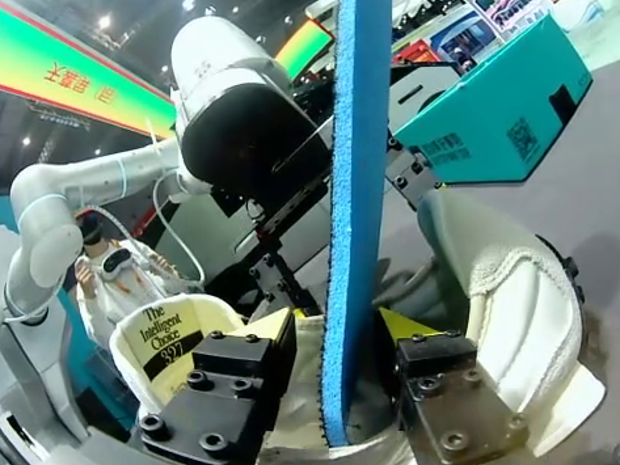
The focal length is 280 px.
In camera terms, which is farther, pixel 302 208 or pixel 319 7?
pixel 319 7

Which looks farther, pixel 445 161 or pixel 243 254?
pixel 445 161

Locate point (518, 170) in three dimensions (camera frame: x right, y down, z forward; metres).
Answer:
(0.251, -0.071, 0.261)

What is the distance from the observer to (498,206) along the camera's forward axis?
0.274 m

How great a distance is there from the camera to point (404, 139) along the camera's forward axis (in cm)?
51.5

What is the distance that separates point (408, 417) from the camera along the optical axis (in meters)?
0.065

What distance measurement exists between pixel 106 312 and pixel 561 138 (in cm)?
152.7

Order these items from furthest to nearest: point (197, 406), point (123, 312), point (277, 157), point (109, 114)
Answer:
1. point (109, 114)
2. point (123, 312)
3. point (277, 157)
4. point (197, 406)

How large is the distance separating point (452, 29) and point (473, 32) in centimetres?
59.9

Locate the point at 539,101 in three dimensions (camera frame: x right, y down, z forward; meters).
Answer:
(0.297, -0.166, 0.239)

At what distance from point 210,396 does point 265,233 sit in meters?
0.137

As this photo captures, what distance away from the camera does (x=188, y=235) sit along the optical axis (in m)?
2.716

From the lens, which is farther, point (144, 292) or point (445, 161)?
point (144, 292)

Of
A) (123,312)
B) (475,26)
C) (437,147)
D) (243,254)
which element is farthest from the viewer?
(475,26)

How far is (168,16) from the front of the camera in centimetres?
391.7

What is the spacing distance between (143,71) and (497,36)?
28.345ft

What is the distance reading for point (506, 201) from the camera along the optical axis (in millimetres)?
266

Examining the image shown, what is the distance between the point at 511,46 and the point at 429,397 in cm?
40.0

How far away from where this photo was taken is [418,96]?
2.387 meters

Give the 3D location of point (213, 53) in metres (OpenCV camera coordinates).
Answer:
(-0.091, -0.157, 0.200)

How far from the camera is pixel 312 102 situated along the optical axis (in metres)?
2.565

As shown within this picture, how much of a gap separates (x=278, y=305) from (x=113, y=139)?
6.770 m

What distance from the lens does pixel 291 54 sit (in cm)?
582.4
